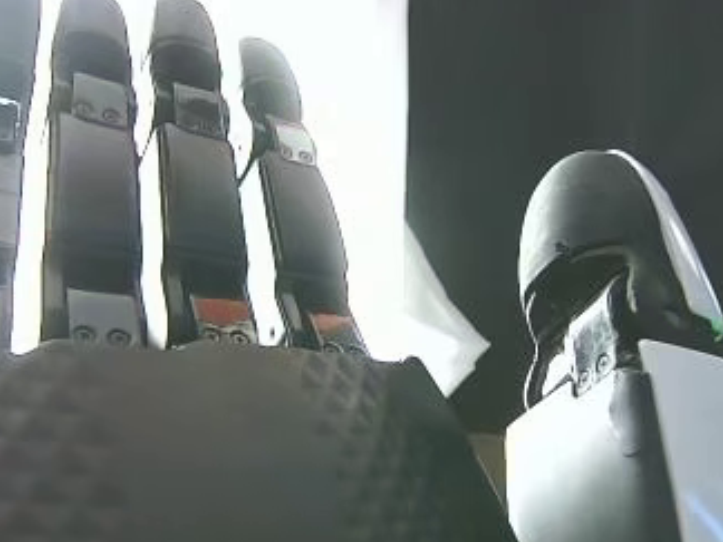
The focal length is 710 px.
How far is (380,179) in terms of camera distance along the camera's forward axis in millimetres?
683

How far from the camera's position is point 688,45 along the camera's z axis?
743 mm

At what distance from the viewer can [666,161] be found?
0.784 meters

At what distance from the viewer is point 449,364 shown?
0.748m

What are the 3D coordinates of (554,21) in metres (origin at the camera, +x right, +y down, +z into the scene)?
(0.199, -0.259, 0.737)

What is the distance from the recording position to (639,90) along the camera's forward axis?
759 millimetres

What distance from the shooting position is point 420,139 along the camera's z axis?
715 millimetres

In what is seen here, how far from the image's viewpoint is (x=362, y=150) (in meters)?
0.661

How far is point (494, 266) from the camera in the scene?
2.625 ft

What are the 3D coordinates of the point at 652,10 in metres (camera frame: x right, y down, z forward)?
(0.300, -0.270, 0.734)

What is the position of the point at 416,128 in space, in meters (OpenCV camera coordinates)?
(0.053, -0.141, 0.706)

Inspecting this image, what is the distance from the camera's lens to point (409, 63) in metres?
0.679
